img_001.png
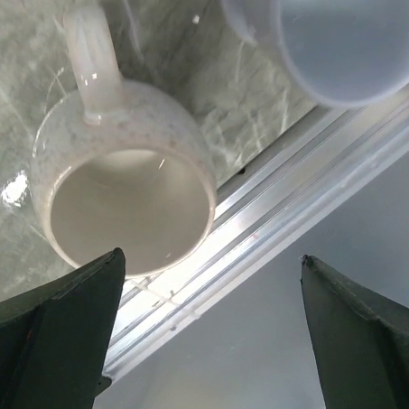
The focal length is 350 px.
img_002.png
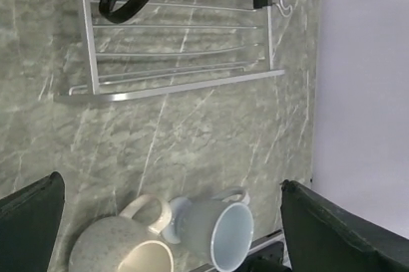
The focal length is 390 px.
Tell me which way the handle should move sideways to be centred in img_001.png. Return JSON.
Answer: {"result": "right"}
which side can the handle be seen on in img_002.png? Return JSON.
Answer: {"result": "left"}
